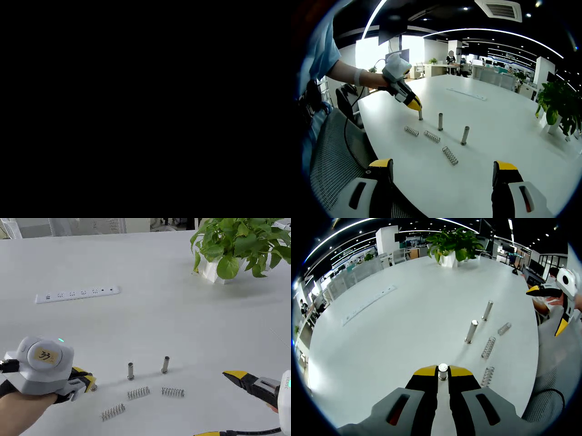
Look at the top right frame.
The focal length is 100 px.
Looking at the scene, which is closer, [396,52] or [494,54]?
[396,52]

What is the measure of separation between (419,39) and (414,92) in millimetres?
4905

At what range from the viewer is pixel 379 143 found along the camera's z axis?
0.24 metres

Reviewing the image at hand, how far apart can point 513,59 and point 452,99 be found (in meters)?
6.75

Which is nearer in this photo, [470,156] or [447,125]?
[470,156]

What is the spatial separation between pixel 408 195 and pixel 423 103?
0.40 m

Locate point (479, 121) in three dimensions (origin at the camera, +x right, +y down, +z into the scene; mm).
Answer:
(147, 24, 348)

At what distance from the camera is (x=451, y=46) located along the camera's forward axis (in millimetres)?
4269

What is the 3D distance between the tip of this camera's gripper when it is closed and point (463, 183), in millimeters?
98

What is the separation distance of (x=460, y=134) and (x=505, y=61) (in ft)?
22.49

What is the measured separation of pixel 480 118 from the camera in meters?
0.37

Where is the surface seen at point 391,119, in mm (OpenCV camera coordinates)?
(-198, 15, 345)

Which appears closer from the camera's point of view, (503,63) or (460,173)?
(460,173)

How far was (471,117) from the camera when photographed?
0.37 metres

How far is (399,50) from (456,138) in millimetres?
1091

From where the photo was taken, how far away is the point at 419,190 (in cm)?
14.6

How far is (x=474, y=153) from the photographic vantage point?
230 millimetres

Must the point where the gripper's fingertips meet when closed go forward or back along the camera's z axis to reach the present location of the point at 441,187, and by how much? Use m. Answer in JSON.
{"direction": "forward", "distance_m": 0.028}

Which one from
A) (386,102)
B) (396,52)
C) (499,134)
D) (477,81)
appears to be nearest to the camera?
(499,134)

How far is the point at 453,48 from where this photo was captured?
13.842ft

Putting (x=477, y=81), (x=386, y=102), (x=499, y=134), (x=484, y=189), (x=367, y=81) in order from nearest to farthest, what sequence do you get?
(x=484, y=189), (x=367, y=81), (x=499, y=134), (x=386, y=102), (x=477, y=81)

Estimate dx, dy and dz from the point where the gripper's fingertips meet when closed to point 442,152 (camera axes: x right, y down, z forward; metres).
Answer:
(0.000, 0.032, 0.108)

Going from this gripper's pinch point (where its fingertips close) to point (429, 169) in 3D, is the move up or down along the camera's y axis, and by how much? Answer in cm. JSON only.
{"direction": "down", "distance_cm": 6.0}

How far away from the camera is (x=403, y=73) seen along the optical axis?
0.805 feet

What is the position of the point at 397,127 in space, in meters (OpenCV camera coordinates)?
(-0.152, 0.042, 0.306)

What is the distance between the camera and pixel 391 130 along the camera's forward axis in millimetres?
291

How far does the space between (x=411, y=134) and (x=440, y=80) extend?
2.532 ft
